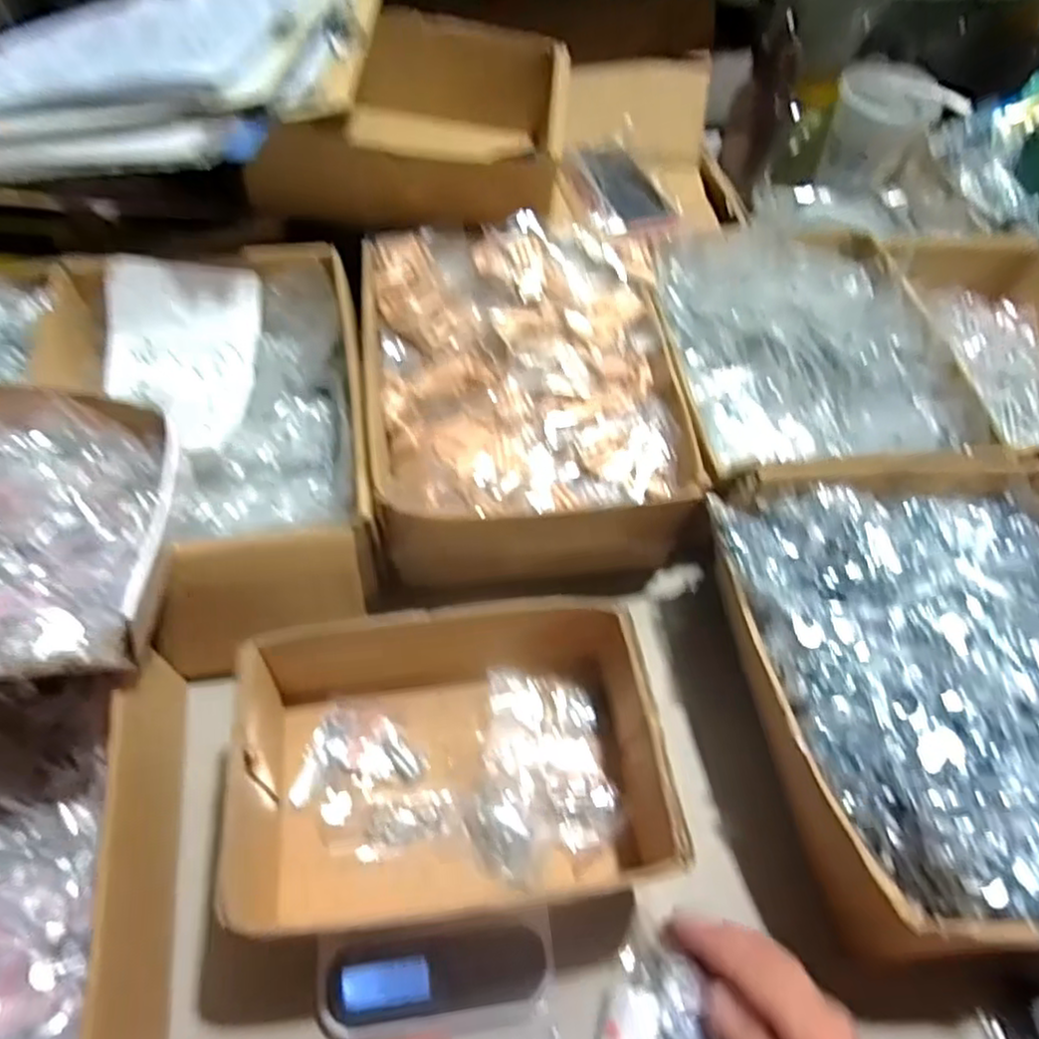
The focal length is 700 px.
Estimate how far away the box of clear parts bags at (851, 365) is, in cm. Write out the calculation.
Endpoints: (660, 252), (1003, 441)
Physical size ≈ 36.5 cm
Size in pixels = √((1003 − 660)² + (441 − 252)²) = 392 px
Depth = focal length × physical size / size in pixels = 700 × 36.5 / 392 = 65.2 cm
